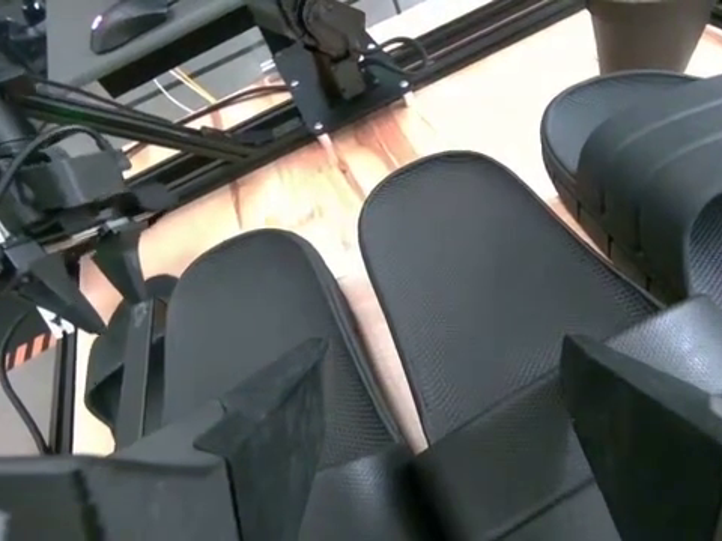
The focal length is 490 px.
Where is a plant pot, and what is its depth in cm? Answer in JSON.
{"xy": [649, 30], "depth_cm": 41.9}
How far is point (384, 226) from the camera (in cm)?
21.0
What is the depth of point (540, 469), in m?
0.110
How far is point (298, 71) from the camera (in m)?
0.612
